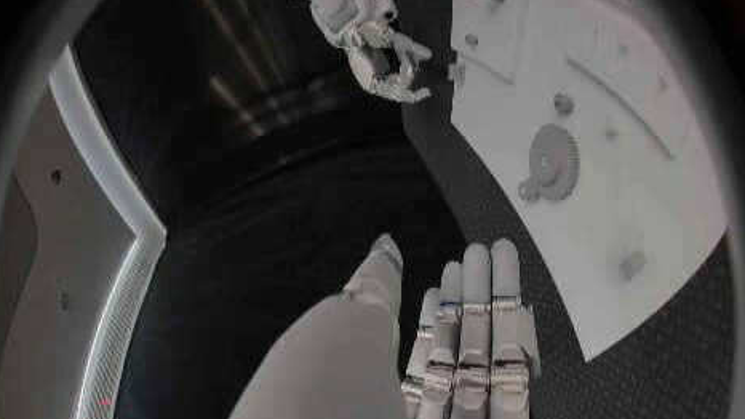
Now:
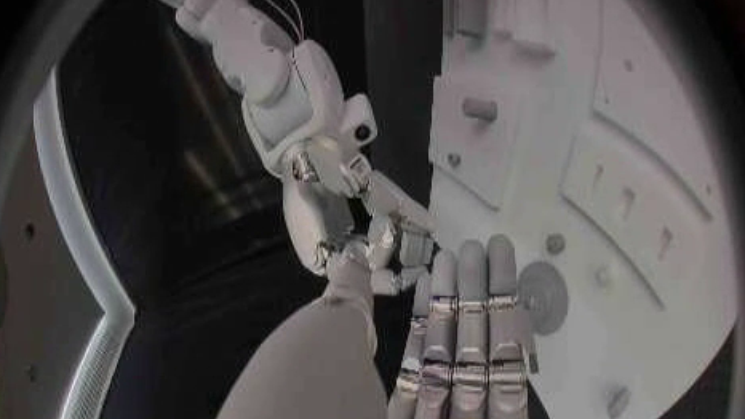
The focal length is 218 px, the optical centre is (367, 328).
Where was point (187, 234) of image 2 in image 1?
[213, 154]
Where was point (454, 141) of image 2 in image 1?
[472, 24]
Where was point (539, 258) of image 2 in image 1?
[549, 121]
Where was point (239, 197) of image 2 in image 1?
[264, 113]
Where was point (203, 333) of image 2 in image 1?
[231, 245]
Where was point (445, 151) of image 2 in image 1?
[463, 34]
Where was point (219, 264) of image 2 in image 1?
[246, 181]
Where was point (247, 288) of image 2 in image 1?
[273, 201]
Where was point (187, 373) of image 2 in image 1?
[215, 282]
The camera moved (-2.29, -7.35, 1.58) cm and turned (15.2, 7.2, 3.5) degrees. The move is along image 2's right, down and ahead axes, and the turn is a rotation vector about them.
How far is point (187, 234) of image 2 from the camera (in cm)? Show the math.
Same point in image 1: (213, 154)
Lens distortion: too large to triangulate
Depth ≈ 125.3 cm
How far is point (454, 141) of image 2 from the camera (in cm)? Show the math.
Same point in image 1: (472, 24)
Lens distortion: too large to triangulate
Depth ≈ 23.4 cm
